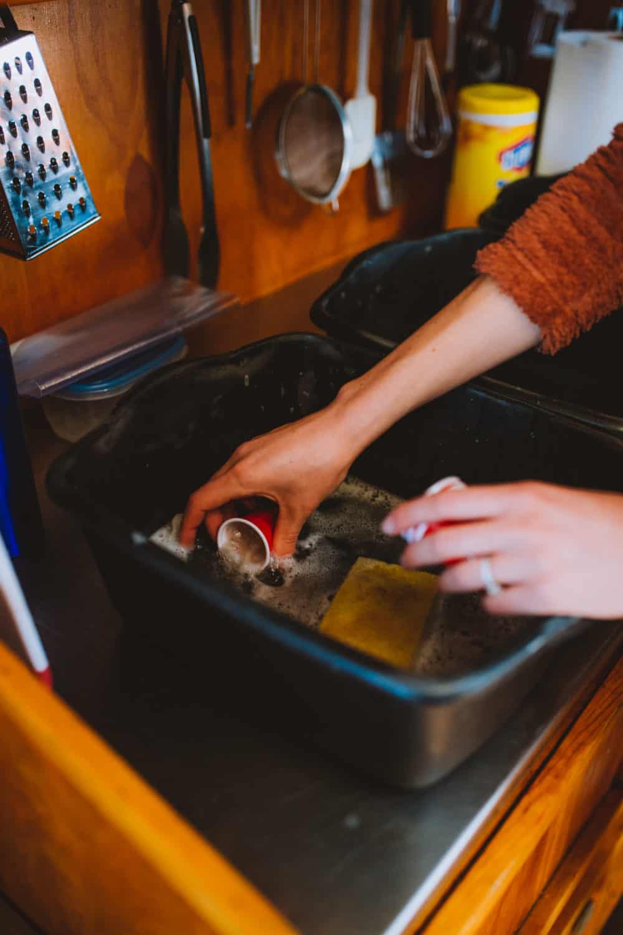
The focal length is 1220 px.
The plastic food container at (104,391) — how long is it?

About 6 inches.

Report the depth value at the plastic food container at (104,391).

About 47 inches.

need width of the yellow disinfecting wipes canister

About 4 inches.

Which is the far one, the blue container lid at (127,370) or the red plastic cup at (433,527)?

The blue container lid.

